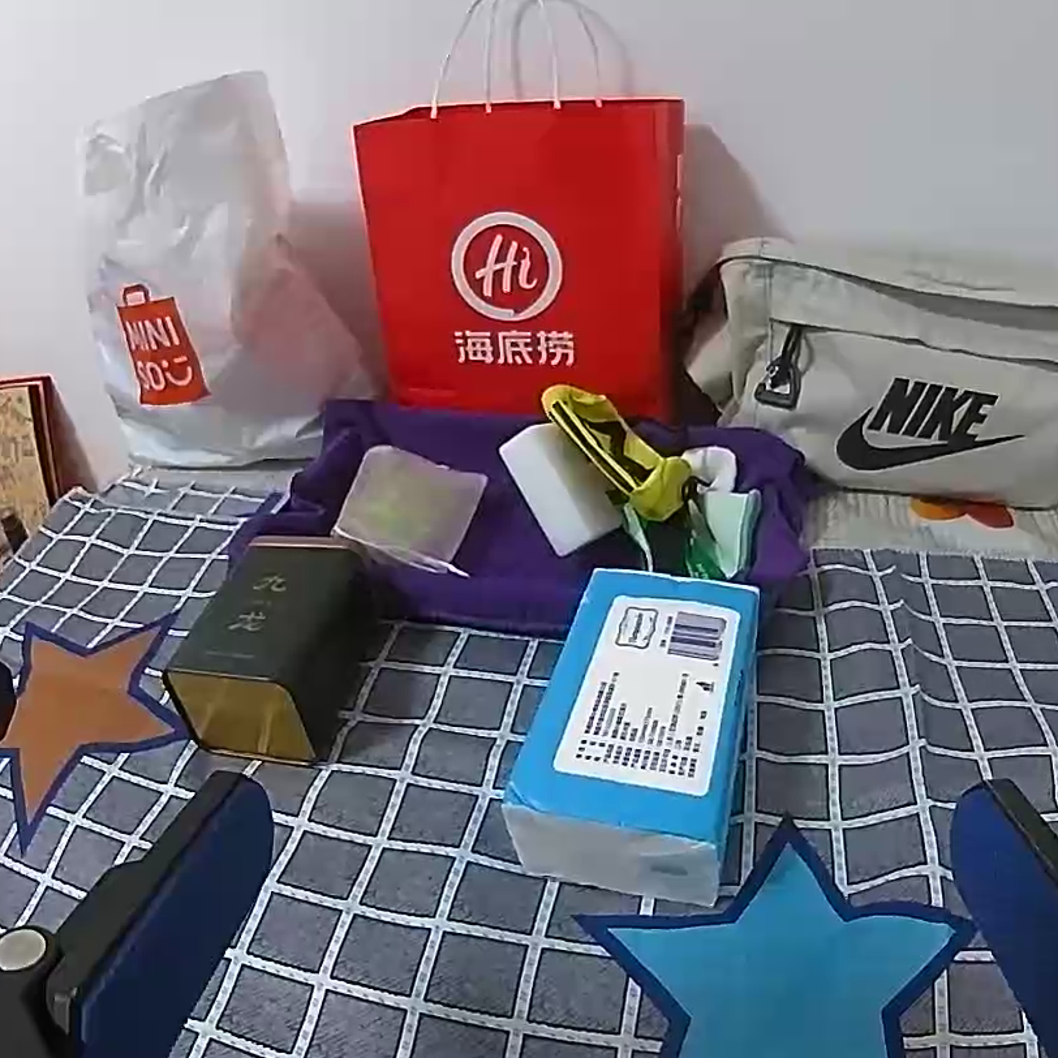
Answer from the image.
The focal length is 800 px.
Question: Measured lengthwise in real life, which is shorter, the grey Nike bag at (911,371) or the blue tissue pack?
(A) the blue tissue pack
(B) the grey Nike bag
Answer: (A) the blue tissue pack

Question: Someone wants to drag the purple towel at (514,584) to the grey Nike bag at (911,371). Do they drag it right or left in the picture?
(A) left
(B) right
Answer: (B) right

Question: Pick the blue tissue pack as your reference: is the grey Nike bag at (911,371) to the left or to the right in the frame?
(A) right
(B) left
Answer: (A) right

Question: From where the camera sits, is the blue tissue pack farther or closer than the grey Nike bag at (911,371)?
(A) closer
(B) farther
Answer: (A) closer

